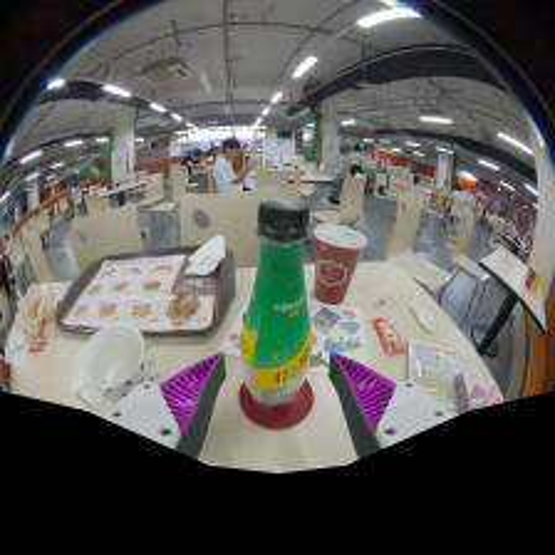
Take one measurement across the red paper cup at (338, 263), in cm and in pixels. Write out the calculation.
Actual span ≈ 6.5 cm
Edge pixels: (315, 263), (355, 263)
Span in the image = 355 - 315 = 40 px
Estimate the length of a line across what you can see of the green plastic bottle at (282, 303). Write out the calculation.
Actual span ≈ 3.3 cm
Edge pixels: (251, 303), (305, 303)
Span in the image = 305 - 251 = 54 px
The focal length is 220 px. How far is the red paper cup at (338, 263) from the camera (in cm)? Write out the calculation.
Depth = focal length · actual span / span in the image = 220 · 6.5 / 40 = 35.8 cm
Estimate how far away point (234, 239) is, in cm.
68.0
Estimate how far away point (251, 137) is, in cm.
640.7
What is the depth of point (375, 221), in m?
3.56
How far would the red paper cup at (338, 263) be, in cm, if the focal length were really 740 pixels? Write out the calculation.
Depth = focal length · actual span / span in the image = 740 · 6.5 / 40 = 120.2 cm
